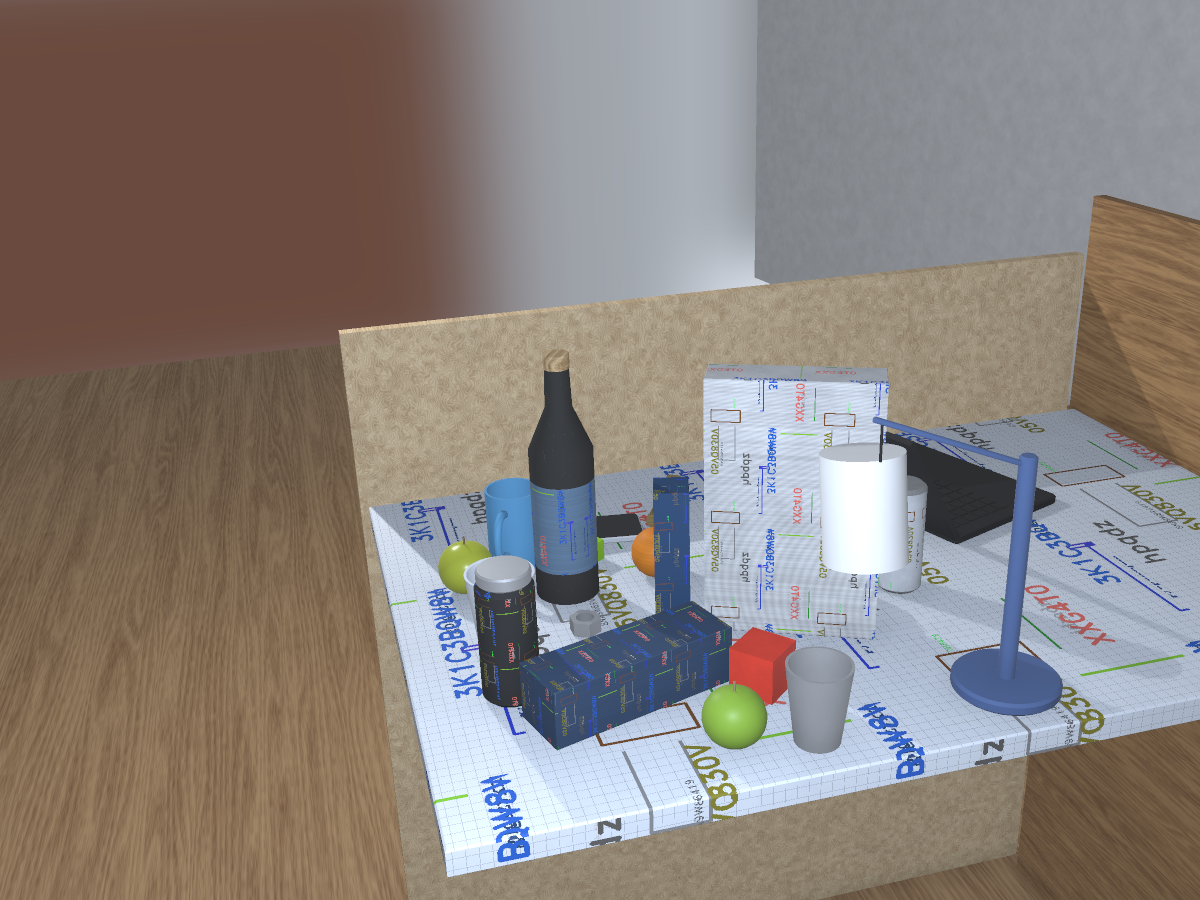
The length of the bottle at <562, 493> is what?
0.31 m
How long is the mug at <864, 508> please?
0.12 m
how long the box at <624, 673> is?
0.23 m
For my lab report, what is the width of the box at <624, 673>?
0.09 m
To pick up the bottle at <562, 493>, how wide is it across?
0.07 m
From the camera, how far is the mug at <864, 508>?
1.14 m
Tell me the width of the mug at <864, 508> in the real world.
0.08 m
